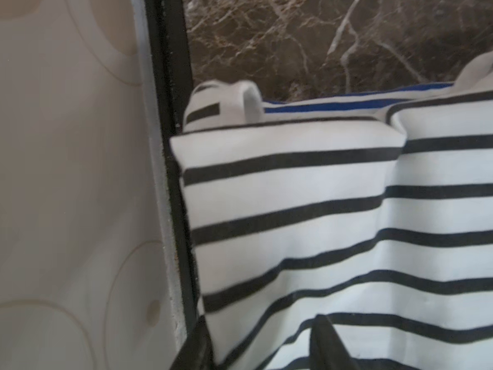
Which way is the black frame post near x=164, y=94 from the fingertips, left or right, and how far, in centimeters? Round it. Left 9 cm.
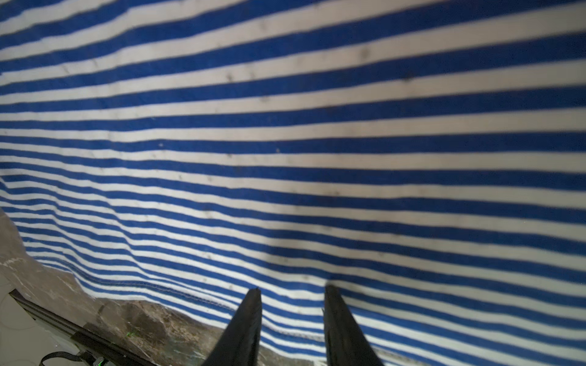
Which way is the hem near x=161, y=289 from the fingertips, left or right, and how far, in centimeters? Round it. Left 10 cm.
